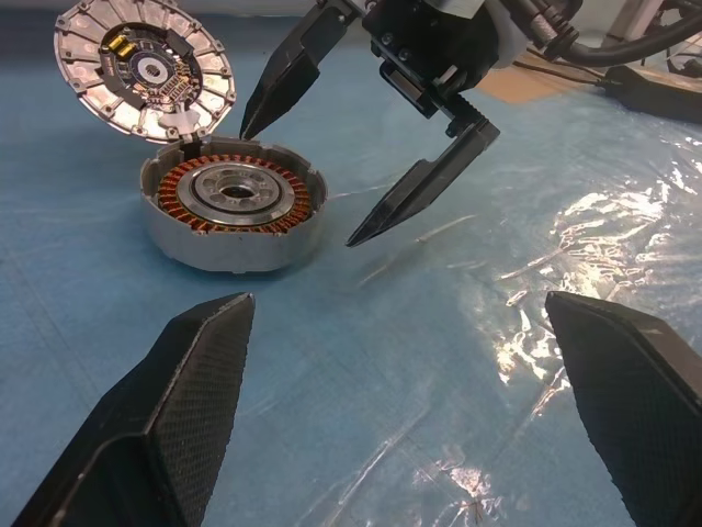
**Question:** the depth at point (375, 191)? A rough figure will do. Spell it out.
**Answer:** three hundred nine millimetres

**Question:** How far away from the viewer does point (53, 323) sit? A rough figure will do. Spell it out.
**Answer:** one hundred seventy-five millimetres

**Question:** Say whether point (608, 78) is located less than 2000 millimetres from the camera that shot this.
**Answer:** yes

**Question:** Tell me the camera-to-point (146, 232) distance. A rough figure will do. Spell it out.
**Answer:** two hundred thirty millimetres

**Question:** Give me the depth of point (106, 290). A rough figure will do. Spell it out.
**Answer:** one hundred ninety-four millimetres

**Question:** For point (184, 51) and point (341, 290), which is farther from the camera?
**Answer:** point (184, 51)

